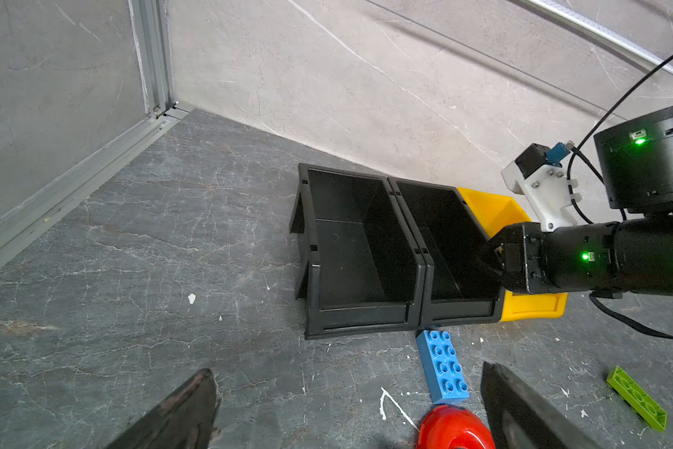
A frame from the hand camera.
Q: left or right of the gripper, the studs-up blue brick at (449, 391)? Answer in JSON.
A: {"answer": "right"}
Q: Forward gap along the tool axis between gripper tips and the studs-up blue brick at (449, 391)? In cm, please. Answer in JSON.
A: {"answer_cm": 10.8}
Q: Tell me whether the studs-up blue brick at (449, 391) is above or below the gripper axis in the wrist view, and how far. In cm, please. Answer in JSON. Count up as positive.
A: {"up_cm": -15.9}
